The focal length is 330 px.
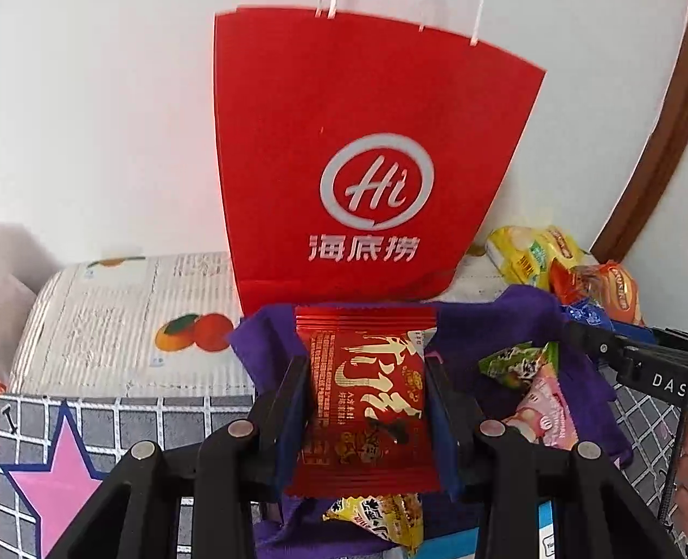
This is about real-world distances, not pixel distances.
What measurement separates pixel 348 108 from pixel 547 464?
0.661 feet

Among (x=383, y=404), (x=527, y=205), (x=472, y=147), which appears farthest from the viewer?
(x=527, y=205)

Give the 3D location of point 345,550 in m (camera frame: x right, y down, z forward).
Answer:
(-0.002, 0.169, 0.157)

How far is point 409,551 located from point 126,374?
27.5cm

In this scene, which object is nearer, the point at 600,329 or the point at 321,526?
the point at 600,329

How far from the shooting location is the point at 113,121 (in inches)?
9.61

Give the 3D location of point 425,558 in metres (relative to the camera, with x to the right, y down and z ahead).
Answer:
(0.044, 0.162, 0.137)

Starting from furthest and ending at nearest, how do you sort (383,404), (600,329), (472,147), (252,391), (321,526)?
(252,391)
(472,147)
(321,526)
(600,329)
(383,404)

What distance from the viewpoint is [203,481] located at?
2.20 inches

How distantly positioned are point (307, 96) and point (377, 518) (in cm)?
25.0

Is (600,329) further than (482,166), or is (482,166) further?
(482,166)

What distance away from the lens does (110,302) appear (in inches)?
12.10

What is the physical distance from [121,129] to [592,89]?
58.2 centimetres

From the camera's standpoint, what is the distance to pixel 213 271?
368mm

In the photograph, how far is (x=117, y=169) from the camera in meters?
0.281

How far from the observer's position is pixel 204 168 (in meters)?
0.312

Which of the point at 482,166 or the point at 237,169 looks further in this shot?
the point at 482,166

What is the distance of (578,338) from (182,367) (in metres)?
0.319

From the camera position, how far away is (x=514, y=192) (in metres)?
0.426

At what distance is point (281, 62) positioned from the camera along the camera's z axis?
0.156 meters

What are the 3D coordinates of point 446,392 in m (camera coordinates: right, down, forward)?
(0.029, 0.033, 0.089)

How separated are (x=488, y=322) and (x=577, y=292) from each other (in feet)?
0.445

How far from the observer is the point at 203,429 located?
0.232 m
